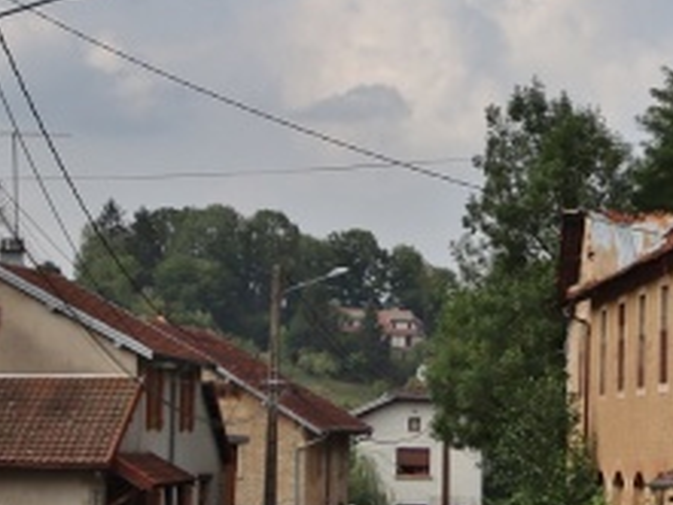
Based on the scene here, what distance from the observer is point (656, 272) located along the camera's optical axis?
41701mm

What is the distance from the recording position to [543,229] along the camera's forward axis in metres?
69.4

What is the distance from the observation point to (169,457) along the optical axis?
5930cm

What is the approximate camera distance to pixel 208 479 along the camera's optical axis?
65.6 meters

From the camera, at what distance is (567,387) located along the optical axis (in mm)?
51340

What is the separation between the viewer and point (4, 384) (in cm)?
5602

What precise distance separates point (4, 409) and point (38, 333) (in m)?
2.33

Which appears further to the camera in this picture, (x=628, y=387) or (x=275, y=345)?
(x=275, y=345)

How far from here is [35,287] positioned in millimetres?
55911

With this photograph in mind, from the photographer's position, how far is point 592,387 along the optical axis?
1925 inches

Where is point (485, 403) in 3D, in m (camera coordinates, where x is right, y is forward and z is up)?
(4.20, 69.87, -4.25)

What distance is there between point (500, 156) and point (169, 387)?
16383 millimetres

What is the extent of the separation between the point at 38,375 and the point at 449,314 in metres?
19.6

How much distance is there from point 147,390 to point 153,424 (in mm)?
1330

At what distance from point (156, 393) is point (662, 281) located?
1910cm

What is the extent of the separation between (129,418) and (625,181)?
66.8 feet

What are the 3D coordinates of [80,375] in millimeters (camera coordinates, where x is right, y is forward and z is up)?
(-5679, 55972, -2748)

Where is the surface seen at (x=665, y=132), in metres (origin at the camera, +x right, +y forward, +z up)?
(9.07, 68.02, 3.32)

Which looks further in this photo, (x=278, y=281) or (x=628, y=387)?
(x=278, y=281)

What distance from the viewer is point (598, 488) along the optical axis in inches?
1759
